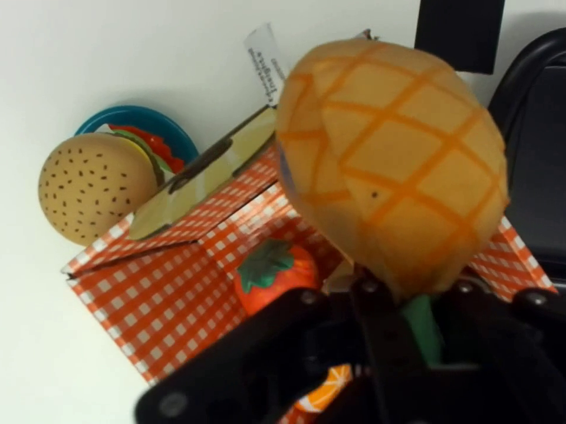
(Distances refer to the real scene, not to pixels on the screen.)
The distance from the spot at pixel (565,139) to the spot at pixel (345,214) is 21.2 cm.
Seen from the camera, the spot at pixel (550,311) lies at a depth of 10.9 cm.
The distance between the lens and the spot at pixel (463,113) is 12.9 cm.
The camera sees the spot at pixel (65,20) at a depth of 29.5 cm.
